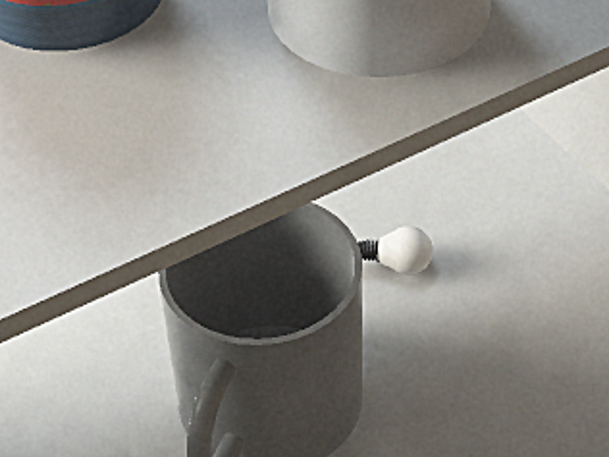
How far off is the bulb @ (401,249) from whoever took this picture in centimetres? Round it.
70 cm
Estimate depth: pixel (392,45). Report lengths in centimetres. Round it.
36 cm
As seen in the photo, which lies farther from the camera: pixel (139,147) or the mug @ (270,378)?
the mug @ (270,378)
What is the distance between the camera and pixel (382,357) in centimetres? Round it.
68 cm
